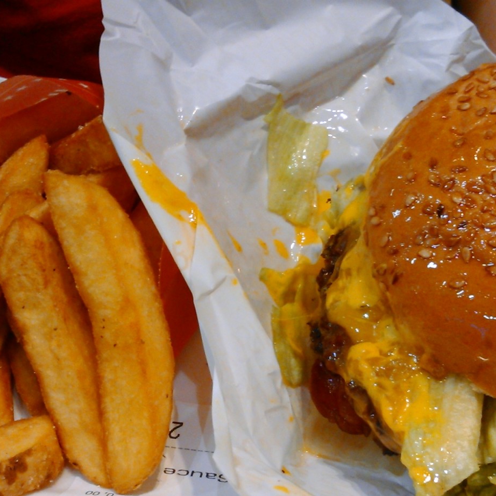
Input: Need the bigger of the lettuce leaf seen at (293, 164) and the potato wedge seen at (118, 323).
Output: potato wedge
Input: Who's farther from the camera here, the potato wedge seen at (118, 323) or the lettuce leaf seen at (293, 164)?
Output: lettuce leaf
